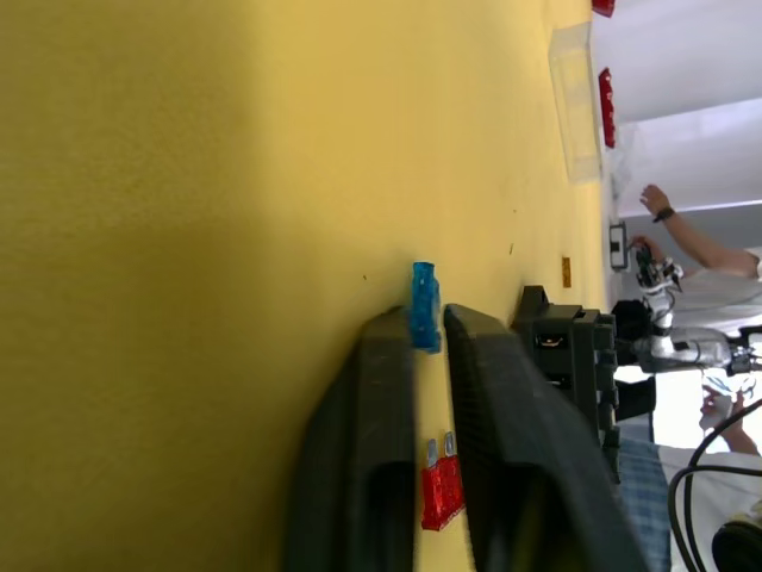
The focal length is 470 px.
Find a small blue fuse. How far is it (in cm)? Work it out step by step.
Location: (425, 308)
Edge pixels: (425, 262), (425, 350)
Span in pixels = 350 - 262 = 88 px
Actual span ~ 2.0 cm
Distance = focal length * actual span / span in pixels = 470 * 2.0 / 88 = 10.7 cm
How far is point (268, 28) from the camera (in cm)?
7.2
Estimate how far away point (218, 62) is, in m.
0.07
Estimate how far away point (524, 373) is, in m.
0.07
